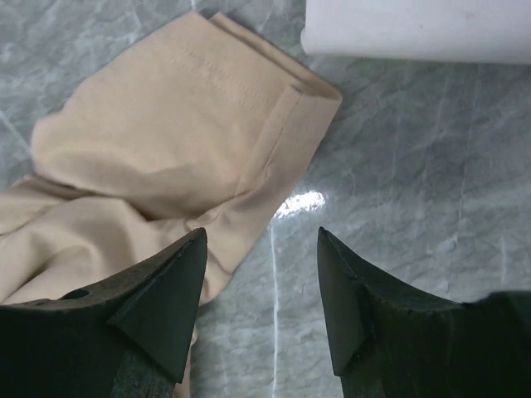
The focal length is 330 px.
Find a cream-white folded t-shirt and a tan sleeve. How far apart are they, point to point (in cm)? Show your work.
Cream-white folded t-shirt: at (415, 29), depth ≈ 11.5 cm
Tan sleeve: at (191, 124), depth ≈ 17.7 cm
Difference across the image ≈ 9.7 cm
Depth difference = 17.7 − 11.5 = 6.2 cm
Straight-line distance = √(difference across the image² + depth difference²) = √(9.7² + 6.2²) = 11.5 cm
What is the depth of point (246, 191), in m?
0.186
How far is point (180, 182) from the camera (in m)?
0.194
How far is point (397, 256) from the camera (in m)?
0.181
